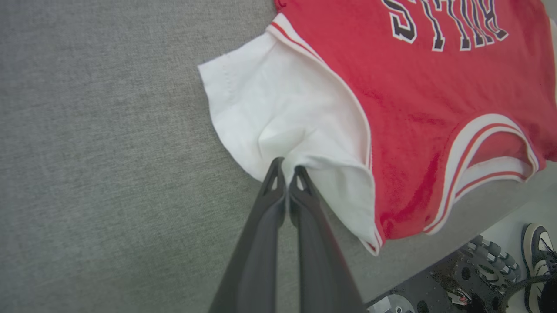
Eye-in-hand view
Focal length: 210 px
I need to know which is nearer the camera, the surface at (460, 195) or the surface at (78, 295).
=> the surface at (78, 295)
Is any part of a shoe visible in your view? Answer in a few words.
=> Yes, at the right edge.
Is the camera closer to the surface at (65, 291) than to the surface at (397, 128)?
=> yes
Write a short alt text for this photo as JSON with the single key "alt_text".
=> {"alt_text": "A robot gripper at the white fabric of a red garment lying on a grey surface"}
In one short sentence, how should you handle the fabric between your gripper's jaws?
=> Grip it firmly but lift and move it slowly so it doesn't slip or tear.
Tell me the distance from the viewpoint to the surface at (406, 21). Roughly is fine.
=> around 16cm
